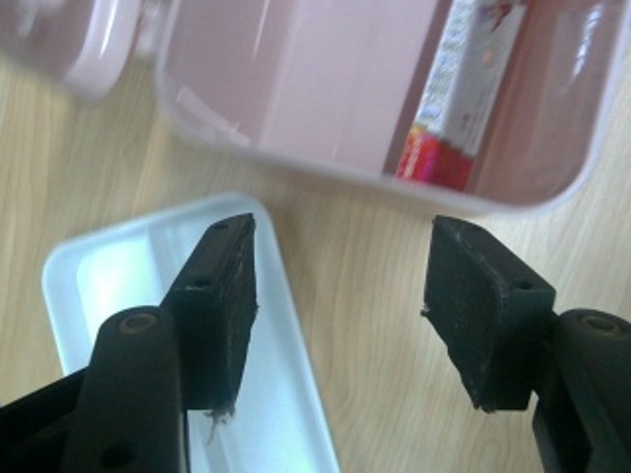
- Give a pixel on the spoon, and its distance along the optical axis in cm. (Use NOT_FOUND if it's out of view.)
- NOT_FOUND
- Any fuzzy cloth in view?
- No
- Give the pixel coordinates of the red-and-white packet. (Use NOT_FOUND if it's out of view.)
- (462, 93)
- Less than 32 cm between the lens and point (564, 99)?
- Yes
